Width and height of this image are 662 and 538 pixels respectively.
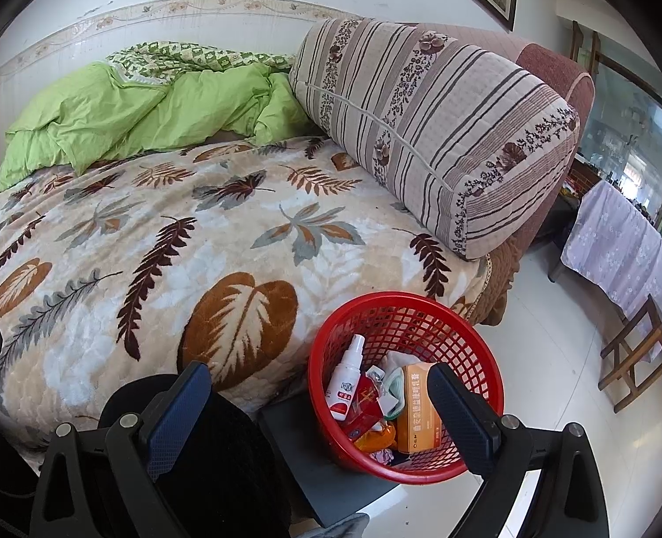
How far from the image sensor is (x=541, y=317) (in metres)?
1.032

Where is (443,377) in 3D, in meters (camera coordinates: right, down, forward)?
(0.045, 0.042, 0.094)

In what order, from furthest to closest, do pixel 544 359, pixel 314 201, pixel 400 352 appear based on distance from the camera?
pixel 544 359, pixel 314 201, pixel 400 352

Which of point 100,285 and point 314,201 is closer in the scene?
point 100,285

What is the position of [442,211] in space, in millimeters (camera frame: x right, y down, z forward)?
(170, -90, 383)

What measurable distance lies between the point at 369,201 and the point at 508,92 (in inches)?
12.70

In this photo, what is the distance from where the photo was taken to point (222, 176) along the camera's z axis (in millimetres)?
479

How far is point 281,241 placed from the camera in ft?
1.157

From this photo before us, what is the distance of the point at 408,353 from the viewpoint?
1.132ft

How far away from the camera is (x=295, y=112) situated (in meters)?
0.704

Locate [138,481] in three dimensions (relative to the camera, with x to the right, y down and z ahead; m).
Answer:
(-0.044, 0.048, 0.034)

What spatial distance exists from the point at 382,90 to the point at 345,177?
21.6 cm

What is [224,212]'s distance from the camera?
0.388 m

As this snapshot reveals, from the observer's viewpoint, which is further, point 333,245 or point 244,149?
point 244,149

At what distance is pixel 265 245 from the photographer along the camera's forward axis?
0.338 meters

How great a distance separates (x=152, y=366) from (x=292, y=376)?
0.513ft

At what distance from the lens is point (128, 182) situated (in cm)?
43.3

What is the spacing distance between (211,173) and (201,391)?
0.474 m

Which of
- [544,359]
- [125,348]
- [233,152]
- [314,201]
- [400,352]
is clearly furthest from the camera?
[544,359]

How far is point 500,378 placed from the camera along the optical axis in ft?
0.770

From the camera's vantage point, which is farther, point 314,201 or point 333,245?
point 314,201

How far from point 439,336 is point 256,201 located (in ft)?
1.152

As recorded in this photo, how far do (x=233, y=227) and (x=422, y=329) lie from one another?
0.944ft
